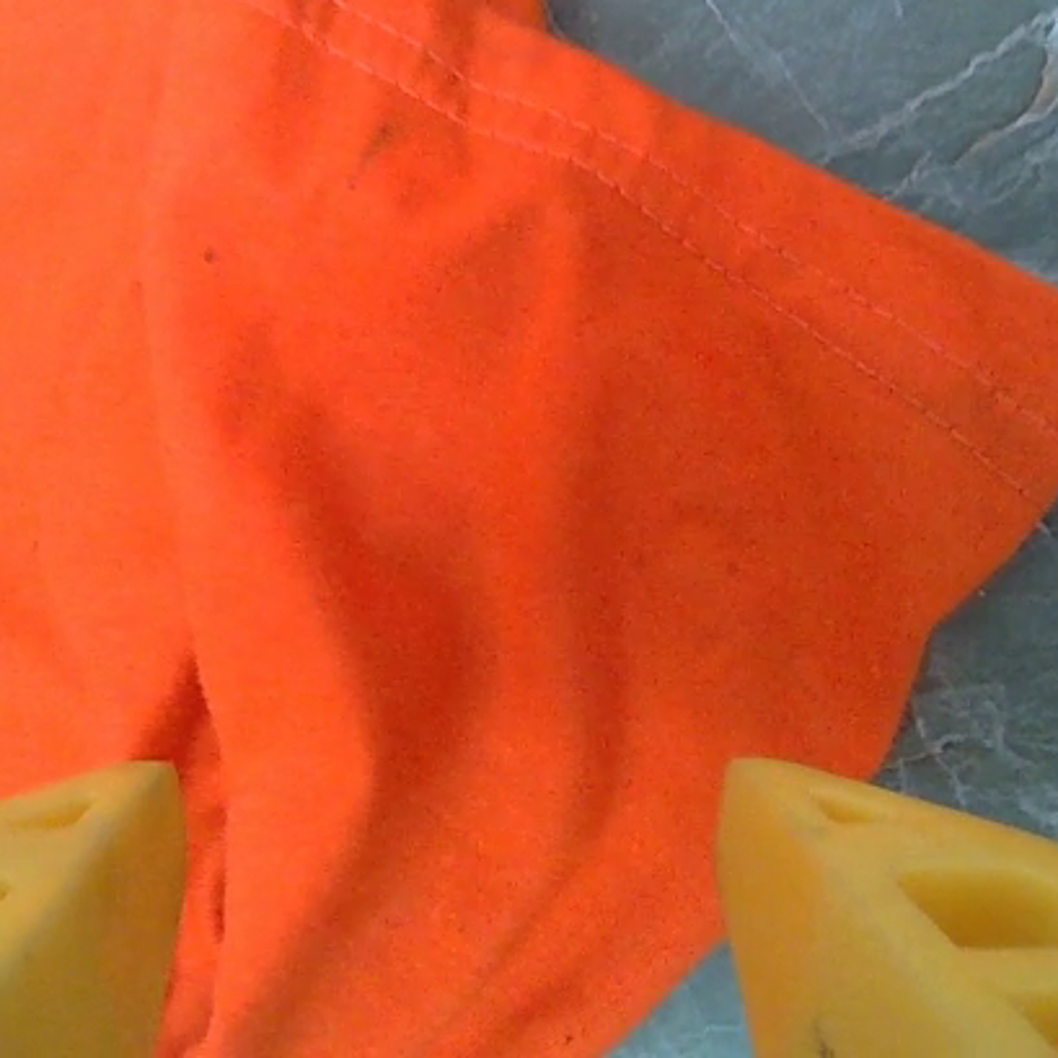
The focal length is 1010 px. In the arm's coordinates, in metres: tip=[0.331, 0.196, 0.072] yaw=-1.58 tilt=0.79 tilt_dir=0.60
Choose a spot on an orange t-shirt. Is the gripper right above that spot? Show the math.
Orange t-shirt: pixel (254, 334)
Spot straight below the gripper: (635, 744)
Offset right in the picture ≈ -0.041 m
Offset up in the picture ≈ 0.056 m
Picture right, in the arm's axes = (cos(yaw), sin(yaw)) = (cos(-1.58), sin(-1.58)) = (-0.009, -1.000)
Picture up, in the arm's axes = (-sin(yaw), cos(yaw)) = (1.000, -0.009)
Move = offset right · picture right + offset up · picture up = -0.041 · (-0.009, -1.000) + 0.056 · (1.000, -0.009) = (0.056, 0.040) m
Target = tip + move = (0.331, 0.196) + (0.056, 0.040) = (0.387, 0.236) m
Length of the move = √(0.056² + 0.040²) = 0.069 m
Lined up (within 0.02 m)? 0.069 ≥ 0.02, so no
